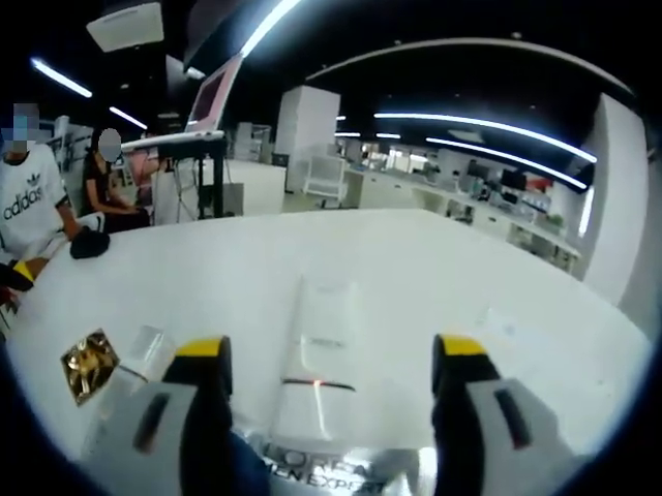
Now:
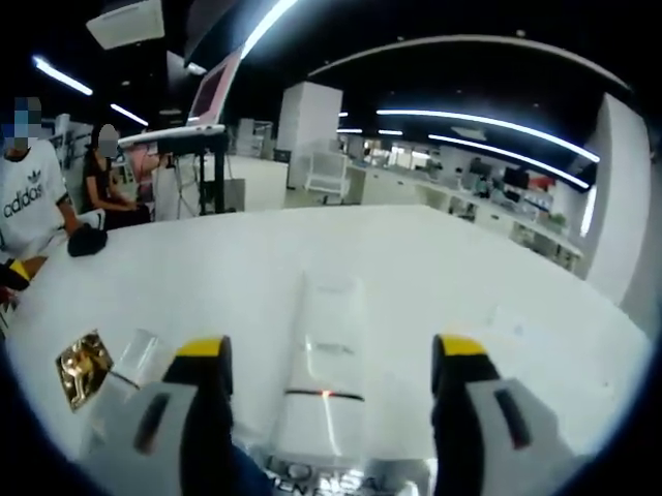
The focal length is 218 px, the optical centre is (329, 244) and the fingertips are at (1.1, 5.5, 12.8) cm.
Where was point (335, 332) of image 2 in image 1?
[330, 328]
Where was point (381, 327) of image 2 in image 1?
[374, 325]
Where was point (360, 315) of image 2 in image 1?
[353, 314]
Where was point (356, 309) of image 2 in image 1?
[350, 309]
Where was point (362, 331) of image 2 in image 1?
[355, 328]
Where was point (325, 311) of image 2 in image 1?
[322, 310]
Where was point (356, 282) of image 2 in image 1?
[350, 284]
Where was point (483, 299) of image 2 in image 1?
[476, 300]
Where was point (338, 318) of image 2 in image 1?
[334, 317]
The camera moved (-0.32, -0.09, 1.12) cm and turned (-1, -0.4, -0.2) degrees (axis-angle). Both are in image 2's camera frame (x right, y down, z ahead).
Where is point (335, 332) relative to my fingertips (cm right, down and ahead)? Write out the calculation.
Match in image 1: (330, 328)
Lens distortion: small
Without the rotation = (330, 328) rotated by (1, 0.4, 0.2) degrees = (331, 324)
Disparity in y = 324 - 332 = -8 px, too small to triangulate
Depth ≈ 13.6 cm
Right of the camera ≈ 0.4 cm
Down from the camera ≈ 5.8 cm
From the fingertips = (right, down, depth) - fingertips = (0.4, 5.8, 13.6) - (1.1, 5.5, 12.8) = (-0.7, 0.3, 0.8) cm
Is that point where the fingertips would close? maybe
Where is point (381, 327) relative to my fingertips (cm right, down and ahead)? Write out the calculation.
Match in image 1: (374, 325)
Lens distortion: small
Without the rotation = (374, 325) rotated by (1, 0.4, 0.2) degrees = (375, 321)
Disparity in x = 375 - 381 = -6 px, too small to triangulate
Depth ≈ 17.5 cm
Right of the camera ≈ 4.5 cm
Down from the camera ≈ 7.1 cm
From the fingertips = (right, down, depth) - fingertips = (4.5, 7.1, 17.5) - (1.1, 5.5, 12.8) = (3.4, 1.6, 4.7) cm
Is that point where the fingertips would close? no
